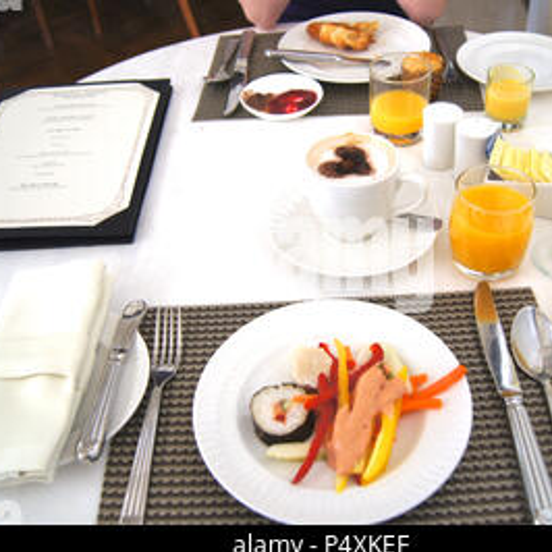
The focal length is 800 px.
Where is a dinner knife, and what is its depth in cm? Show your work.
Pixel: (515, 409)
Edges: (478, 285), (550, 523)
Apparent size = sqrt((550 - 478)^2 + (523 - 285)^2) = 249 px
Actual size: about 19.9 cm
Depth = focal length * actual size / apparent size = 800 * 19.9 / 249 = 63.9 cm
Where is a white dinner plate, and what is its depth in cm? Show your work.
Pixel: (316, 488)
Edges: (194, 407), (470, 426)
Apparent size = sqrt((470 - 194)^2 + (426 - 407)^2) = 277 px
Actual size: about 22.1 cm
Depth = focal length * actual size / apparent size = 800 * 22.1 / 277 = 63.8 cm
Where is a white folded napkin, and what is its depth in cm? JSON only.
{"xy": [28, 378], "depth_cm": 66.7}
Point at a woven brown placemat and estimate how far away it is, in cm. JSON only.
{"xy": [451, 505], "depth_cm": 60.1}
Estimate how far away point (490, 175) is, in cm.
81.7
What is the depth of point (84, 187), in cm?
91.5
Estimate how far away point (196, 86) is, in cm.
113.5
